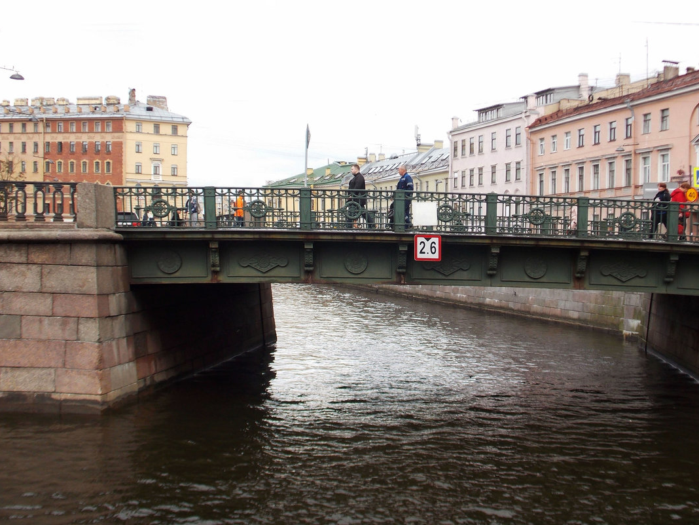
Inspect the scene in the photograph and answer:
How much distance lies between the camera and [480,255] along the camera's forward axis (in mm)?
15494

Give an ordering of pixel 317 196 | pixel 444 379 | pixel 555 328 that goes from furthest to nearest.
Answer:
pixel 555 328 → pixel 444 379 → pixel 317 196

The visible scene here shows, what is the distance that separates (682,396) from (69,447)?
13.3 metres

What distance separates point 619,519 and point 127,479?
7130 mm

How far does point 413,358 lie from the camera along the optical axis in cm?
2222

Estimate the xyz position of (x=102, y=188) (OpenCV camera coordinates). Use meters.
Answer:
(-4.90, -1.47, 14.53)

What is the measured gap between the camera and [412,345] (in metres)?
24.9

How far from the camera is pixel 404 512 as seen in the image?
1020cm

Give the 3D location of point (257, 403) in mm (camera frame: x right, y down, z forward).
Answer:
(-2009, 3073, 16084)

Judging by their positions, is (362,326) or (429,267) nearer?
(429,267)

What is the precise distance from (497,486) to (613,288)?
6.16m

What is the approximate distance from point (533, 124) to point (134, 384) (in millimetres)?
44965

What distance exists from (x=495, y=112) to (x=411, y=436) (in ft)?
168

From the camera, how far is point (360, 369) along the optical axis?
20.1 meters

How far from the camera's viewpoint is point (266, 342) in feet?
81.3

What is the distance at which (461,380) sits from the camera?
18.8 meters

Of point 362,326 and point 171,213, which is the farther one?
point 362,326

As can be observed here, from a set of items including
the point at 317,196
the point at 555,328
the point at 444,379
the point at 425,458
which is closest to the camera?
the point at 425,458

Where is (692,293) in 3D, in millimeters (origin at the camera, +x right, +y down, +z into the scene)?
(7218, 647, 15696)

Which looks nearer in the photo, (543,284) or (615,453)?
(615,453)

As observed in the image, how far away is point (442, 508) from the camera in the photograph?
33.9 feet

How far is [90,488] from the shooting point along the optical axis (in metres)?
10.8

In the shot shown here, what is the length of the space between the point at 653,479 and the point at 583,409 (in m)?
4.24
